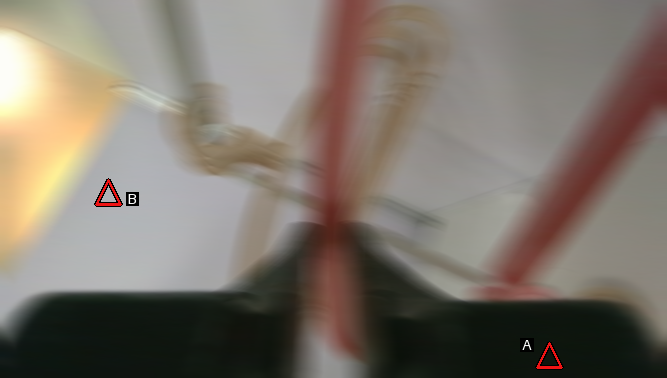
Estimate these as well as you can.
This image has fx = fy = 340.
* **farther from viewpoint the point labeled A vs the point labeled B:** point labeled B
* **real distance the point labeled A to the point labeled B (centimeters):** 105.9
